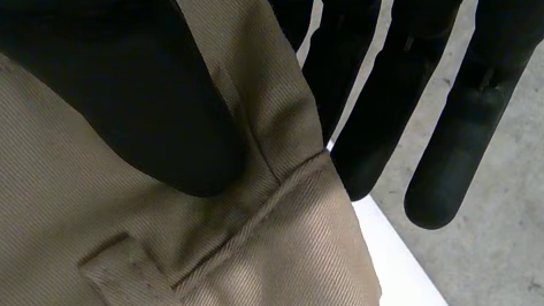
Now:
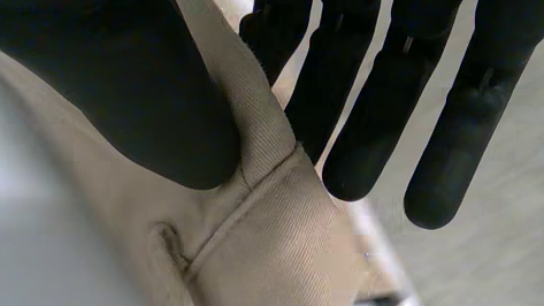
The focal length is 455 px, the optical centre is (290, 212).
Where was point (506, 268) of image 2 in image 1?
[488, 215]
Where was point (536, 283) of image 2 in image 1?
[515, 225]
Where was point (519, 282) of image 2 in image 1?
[501, 226]
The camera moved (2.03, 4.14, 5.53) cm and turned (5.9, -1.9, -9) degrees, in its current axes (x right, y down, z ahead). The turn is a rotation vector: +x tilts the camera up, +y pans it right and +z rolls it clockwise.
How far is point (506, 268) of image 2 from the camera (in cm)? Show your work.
In image 1: (488, 215)
Lens distortion: small
With the camera's turn undone = (488, 215) rotated by (-5.9, 1.9, 9) degrees = (501, 295)
Parallax in y = 295 - 268 = 27 px
Pixels from centre = 295 - 212 = 83 px
Depth = (focal length * move down - pixels from centre * move ahead) / parallax = (455 * 4.14 - 83 * 5.53) / 27 = (1883.7 - 458.99) / 27 = 1424.71 / 27 = 52.8 cm
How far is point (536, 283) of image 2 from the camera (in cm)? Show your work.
In image 1: (515, 225)
Lens distortion: small
With the camera's turn undone = (515, 225) rotated by (-5.9, 1.9, 9) degrees = (528, 310)
Parallax in y = 310 - 283 = 27 px
Pixels from centre = 310 - 212 = 98 px
Depth = (focal length * move down - pixels from centre * move ahead) / parallax = (455 * 4.14 - 98 * 5.53) / 27 = (1883.7 - 541.94) / 27 = 1341.76 / 27 = 49.7 cm
